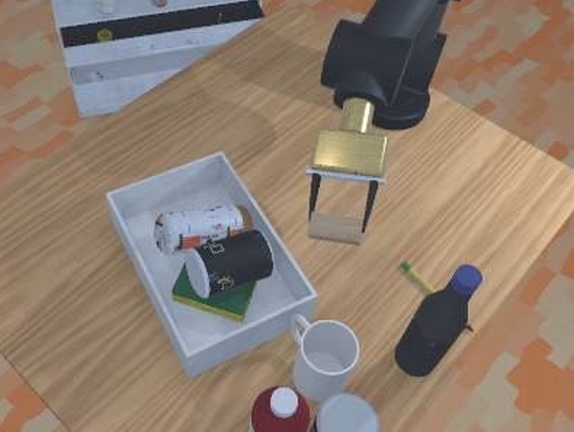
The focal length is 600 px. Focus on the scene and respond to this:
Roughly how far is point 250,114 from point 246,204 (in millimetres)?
259

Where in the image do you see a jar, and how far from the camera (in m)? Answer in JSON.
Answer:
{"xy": [199, 227], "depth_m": 0.869}

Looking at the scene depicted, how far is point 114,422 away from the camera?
778mm

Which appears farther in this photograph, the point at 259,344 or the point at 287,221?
the point at 287,221

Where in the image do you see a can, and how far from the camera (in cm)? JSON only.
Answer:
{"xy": [230, 262], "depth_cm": 81.7}

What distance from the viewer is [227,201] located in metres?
1.008

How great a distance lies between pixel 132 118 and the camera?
110.6cm

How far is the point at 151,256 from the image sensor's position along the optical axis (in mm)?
930

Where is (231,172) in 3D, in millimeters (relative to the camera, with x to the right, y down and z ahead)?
(-89, -70, 954)

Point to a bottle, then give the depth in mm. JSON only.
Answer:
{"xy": [278, 426], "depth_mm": 668}

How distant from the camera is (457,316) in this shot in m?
0.730

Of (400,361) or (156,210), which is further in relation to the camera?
(156,210)

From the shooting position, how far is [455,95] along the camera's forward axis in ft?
8.161

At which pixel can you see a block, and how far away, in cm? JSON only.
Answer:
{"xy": [336, 229], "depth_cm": 88.4}

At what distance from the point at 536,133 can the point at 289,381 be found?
191.5cm

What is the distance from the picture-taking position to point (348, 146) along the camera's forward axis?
900 millimetres

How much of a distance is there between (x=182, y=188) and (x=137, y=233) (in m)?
0.106

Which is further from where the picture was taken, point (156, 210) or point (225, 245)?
point (156, 210)

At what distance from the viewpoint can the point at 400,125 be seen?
3.713 feet

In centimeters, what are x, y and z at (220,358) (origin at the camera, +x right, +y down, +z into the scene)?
(-9.3, 19.8, 82.4)

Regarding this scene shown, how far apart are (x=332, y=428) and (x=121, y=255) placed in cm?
43.3
